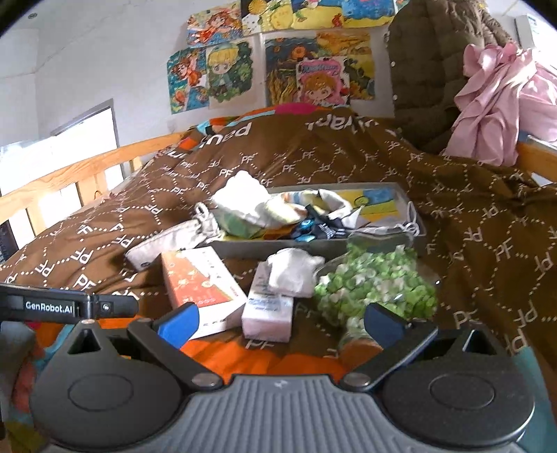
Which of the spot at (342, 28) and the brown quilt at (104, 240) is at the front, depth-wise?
The brown quilt at (104, 240).
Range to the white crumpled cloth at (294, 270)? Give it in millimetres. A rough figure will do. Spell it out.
Three hundred thirteen millimetres.
